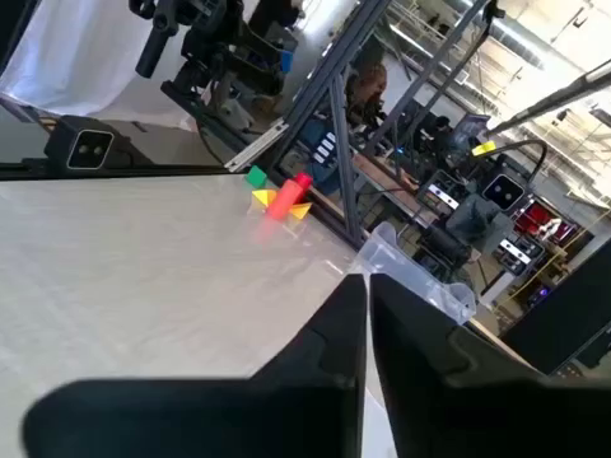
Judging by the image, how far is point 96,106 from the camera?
632 millimetres

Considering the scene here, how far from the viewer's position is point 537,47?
3.20 metres

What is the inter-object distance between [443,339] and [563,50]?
381.5cm

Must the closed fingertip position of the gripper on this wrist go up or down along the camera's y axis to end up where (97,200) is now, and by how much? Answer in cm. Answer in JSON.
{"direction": "up", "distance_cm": 4.6}

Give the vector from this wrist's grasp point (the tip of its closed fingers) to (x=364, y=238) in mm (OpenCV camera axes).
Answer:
(100, 0, 686)

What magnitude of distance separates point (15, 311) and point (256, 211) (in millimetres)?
389

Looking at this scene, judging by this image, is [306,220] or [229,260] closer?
[229,260]

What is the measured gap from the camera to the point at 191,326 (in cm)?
33.8

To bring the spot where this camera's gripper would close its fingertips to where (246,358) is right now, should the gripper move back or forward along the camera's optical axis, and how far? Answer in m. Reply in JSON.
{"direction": "forward", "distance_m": 0.237}

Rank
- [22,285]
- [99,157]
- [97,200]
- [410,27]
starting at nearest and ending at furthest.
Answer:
1. [22,285]
2. [97,200]
3. [99,157]
4. [410,27]

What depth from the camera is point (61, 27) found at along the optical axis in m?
0.56

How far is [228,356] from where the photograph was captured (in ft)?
1.10

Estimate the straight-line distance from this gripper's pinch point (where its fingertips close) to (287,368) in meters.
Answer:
0.05

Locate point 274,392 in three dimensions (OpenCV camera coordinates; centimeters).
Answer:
(-0.3, 1.4, 3.6)

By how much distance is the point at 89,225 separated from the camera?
36.2 cm

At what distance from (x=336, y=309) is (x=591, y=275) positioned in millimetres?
2518

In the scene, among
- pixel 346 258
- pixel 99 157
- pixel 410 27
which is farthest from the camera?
pixel 410 27

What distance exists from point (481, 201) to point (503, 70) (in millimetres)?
3346

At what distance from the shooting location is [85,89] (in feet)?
2.03

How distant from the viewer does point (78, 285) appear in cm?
30.2

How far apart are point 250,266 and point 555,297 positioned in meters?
2.31

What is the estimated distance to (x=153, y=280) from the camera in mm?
355

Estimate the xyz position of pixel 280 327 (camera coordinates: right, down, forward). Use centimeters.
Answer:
(-2.4, 9.7, 41.1)

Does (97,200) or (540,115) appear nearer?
(97,200)

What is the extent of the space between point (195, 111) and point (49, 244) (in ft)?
1.54

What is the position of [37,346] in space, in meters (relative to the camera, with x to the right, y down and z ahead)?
(-0.157, 0.069, 0.248)

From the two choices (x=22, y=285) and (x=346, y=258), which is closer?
(x=22, y=285)
